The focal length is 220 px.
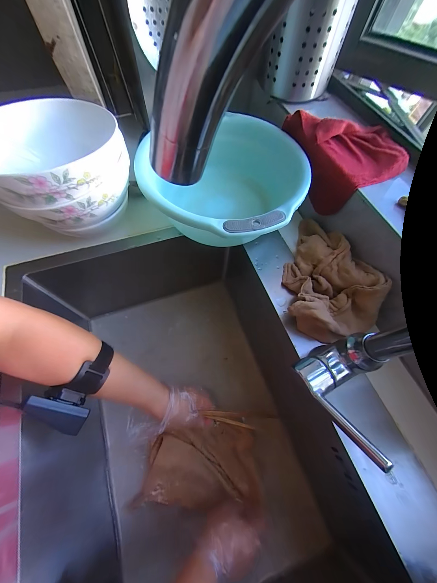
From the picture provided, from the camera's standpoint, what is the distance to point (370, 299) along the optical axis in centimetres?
29.2

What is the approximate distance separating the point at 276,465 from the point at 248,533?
11.6cm

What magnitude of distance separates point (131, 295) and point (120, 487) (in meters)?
0.362

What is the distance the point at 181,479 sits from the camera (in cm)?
40.1

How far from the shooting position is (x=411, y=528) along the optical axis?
23.3cm

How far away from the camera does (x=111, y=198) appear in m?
0.290

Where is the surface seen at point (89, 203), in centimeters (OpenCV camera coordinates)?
(-15.7, -10.7, 26.9)

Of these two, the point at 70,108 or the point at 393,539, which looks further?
the point at 70,108

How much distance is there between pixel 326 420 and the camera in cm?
41.3

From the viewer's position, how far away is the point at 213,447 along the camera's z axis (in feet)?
1.384

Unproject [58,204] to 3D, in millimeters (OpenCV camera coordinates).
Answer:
(-182, -99, 252)

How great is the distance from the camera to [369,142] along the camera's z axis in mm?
331

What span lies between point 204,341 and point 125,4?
1.844 feet

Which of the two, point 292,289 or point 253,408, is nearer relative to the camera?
point 292,289

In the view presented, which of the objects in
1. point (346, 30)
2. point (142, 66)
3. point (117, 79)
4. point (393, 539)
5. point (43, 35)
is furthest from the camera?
point (117, 79)

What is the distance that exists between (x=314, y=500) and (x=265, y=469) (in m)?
0.101

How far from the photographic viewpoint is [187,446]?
42.2cm

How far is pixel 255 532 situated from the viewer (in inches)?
12.75

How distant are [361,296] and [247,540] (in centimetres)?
37.8

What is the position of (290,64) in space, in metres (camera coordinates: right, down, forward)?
(0.113, -0.359, 0.348)

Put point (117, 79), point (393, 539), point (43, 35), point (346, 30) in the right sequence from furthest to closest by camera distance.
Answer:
point (117, 79), point (346, 30), point (43, 35), point (393, 539)

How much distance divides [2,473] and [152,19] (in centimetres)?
62.6

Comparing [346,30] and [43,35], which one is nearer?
[43,35]
